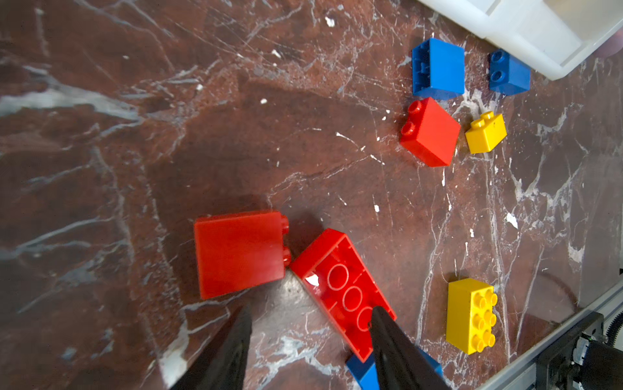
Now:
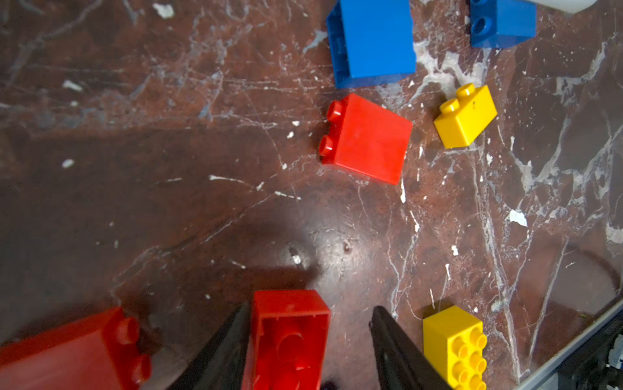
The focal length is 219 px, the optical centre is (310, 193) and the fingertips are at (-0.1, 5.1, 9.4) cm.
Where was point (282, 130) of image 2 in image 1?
[380, 113]
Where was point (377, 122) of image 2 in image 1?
[442, 120]
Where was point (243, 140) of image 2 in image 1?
[358, 114]
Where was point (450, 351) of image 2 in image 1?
[472, 303]
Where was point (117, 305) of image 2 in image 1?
[270, 208]
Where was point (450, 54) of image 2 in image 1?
[477, 91]
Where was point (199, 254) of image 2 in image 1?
[322, 186]
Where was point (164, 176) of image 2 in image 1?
[312, 125]
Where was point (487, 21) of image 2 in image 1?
[502, 73]
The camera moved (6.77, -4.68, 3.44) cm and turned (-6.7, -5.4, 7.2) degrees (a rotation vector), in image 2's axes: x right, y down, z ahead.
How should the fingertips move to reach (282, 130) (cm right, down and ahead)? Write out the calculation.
In image 1: (380, 113)
Lens distortion: small
Corrected for the turn = (380, 113) rotated by (6.7, 5.4, -7.2) degrees = (395, 69)
Shift in x = 395 - 282 = 113 px
Pixels from centre = 395 - 310 = 85 px
Depth = (focal length * move right - pixels from centre * move ahead) / shift = (219 * 6.77 - 85 * 3.44) / 113 = (1482.63 - 292.4) / 113 = 1190.23 / 113 = 10.5 cm
Right of the camera ~ -1.4 cm
Down from the camera ~ -2.8 cm
Offset = (right, down, depth) - fingertips = (-1.4, -2.8, 10.5) - (-0.1, 5.1, 9.4) = (-1.3, -7.9, 1.1) cm
Would closing now pinch that exact spot? no
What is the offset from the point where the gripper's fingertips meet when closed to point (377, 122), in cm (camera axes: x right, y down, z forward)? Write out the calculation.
In image 1: (442, 120)
Lens distortion: small
Corrected for the turn = (442, 120) rotated by (6.7, 5.4, -7.2) degrees = (467, 65)
Shift in x = 467 - 377 = 90 px
Pixels from centre = 467 - 310 = 157 px
Depth = (focal length * move right - pixels from centre * move ahead) / shift = (219 * 6.77 - 157 * 3.44) / 90 = (1482.63 - 540.08) / 90 = 942.55 / 90 = 10.5 cm
Right of the camera ~ 3.2 cm
Down from the camera ~ -3.1 cm
Offset = (right, down, depth) - fingertips = (3.2, -3.1, 10.5) - (-0.1, 5.1, 9.4) = (3.3, -8.2, 1.1) cm
Would closing now pinch that exact spot? no
